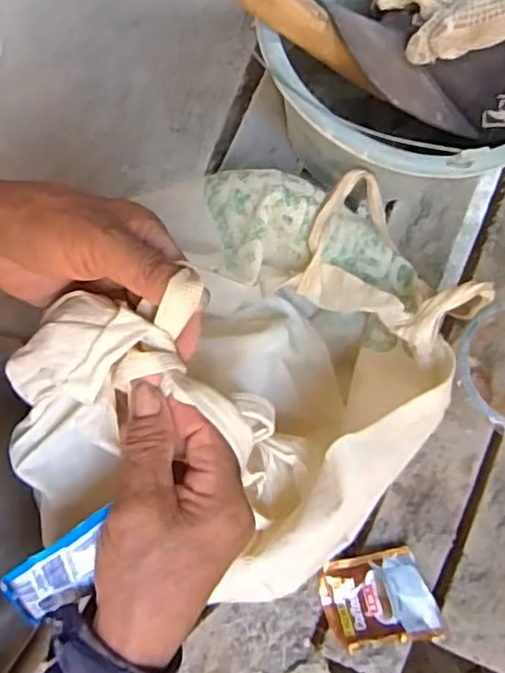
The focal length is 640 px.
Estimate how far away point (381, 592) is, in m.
0.509
